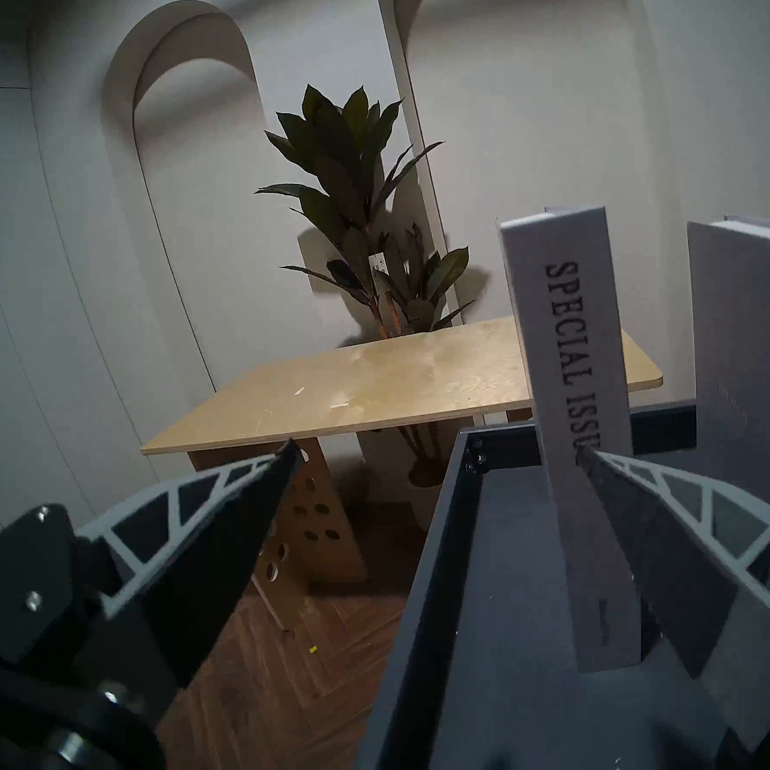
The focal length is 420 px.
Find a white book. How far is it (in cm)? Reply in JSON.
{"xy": [557, 255], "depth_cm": 16.0}
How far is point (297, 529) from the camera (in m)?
1.343
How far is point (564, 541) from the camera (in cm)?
20.1
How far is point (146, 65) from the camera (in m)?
1.547
